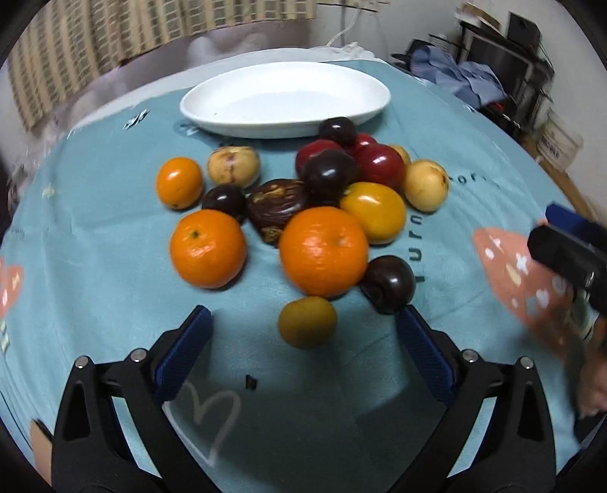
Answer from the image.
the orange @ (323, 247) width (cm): 4.3
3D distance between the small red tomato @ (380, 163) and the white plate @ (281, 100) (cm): 19.3
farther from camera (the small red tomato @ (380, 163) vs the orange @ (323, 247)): small red tomato
